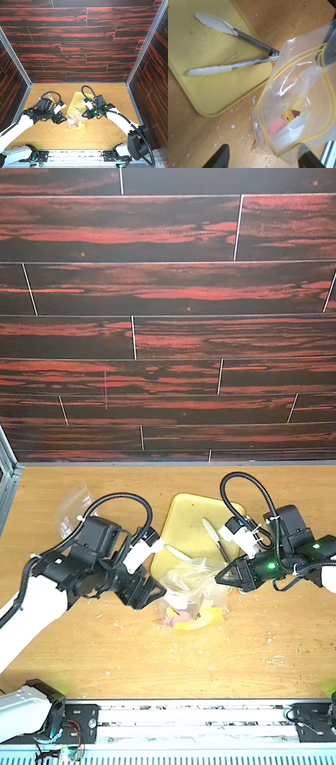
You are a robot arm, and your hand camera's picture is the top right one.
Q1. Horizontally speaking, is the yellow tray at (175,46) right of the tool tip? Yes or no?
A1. No.

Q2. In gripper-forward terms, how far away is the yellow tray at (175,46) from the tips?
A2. 18.8 cm.

